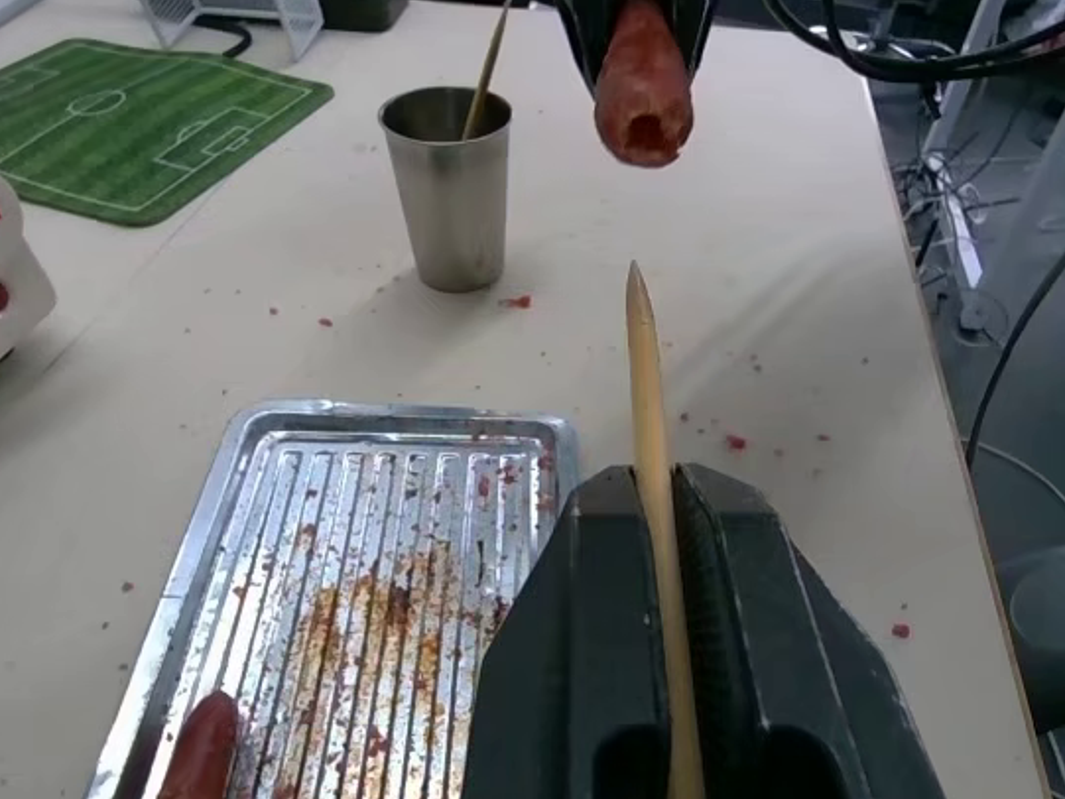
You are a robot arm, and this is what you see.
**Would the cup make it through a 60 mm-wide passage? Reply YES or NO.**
YES

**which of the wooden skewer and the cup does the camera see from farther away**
the cup

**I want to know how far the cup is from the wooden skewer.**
265 mm

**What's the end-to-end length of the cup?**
96 mm

